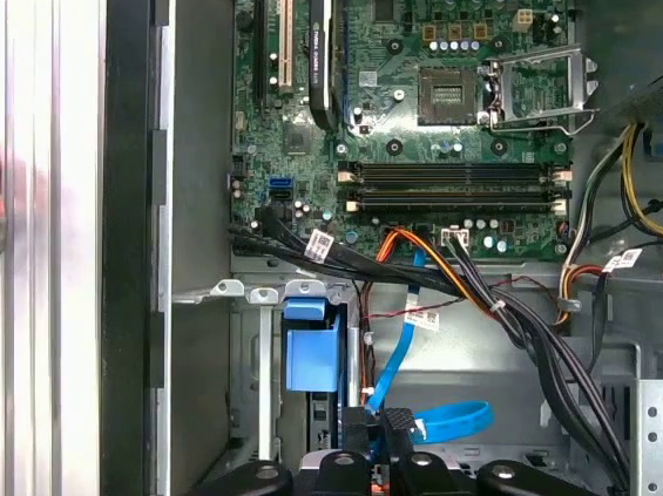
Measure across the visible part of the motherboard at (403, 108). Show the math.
True size ≈ 23.6 cm
Endpoints: (235, 103), (570, 113)
Size in pixels = √((570 - 235)² + (113 - 103)²) = 335 px
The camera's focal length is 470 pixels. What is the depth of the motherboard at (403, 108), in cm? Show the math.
Depth = focal length · true size / size in pixels = 470 · 23.6 / 335 = 33.1 cm
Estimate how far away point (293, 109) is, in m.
0.344
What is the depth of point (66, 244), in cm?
37.5
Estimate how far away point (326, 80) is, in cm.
27.4
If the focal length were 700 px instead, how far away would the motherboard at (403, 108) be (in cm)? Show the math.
Depth = focal length · true size / size in pixels = 700 · 23.6 / 335 = 49.3 cm
